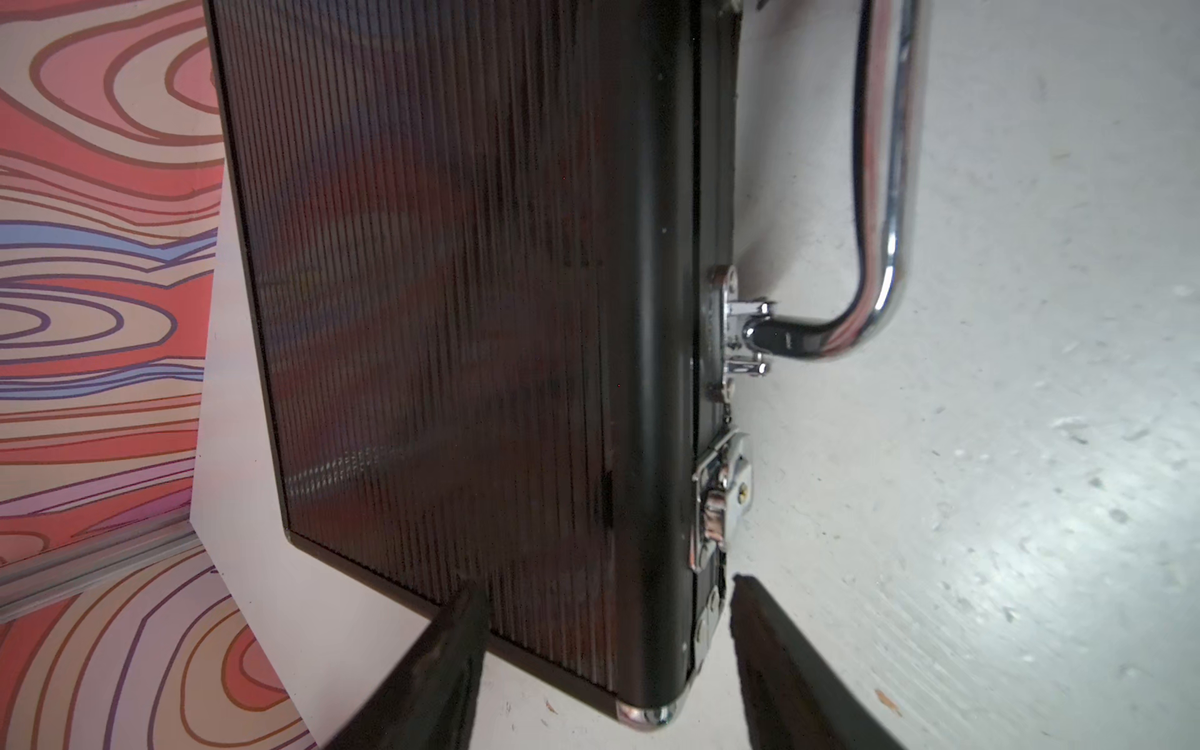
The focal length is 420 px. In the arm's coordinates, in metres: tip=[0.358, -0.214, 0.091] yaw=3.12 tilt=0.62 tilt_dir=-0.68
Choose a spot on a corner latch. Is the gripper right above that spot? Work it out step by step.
Corner latch: at (717, 504)
Where the gripper would land: (616, 587)
Gap right in the image ≈ 0.020 m
Gap up in the image ≈ 0.018 m
Image right, in the arm's axes = (cos(yaw), sin(yaw)) = (cos(3.12), sin(3.12)) = (-1.000, 0.022)
Image up, in the arm's axes = (-sin(yaw), cos(yaw)) = (-0.022, -1.000)
Move = gap right · image right + gap up · image up = 0.020 · (-1.000, 0.022) + 0.018 · (-0.022, -1.000) = (-0.020, -0.018) m
New position = tip + move = (0.358, -0.214) + (-0.020, -0.018) = (0.338, -0.232) m
Length of the move = √((-0.020)² + (-0.018)²) = 0.027 m
Lined up (within 0.02 m)? 0.027 ≥ 0.02, so no
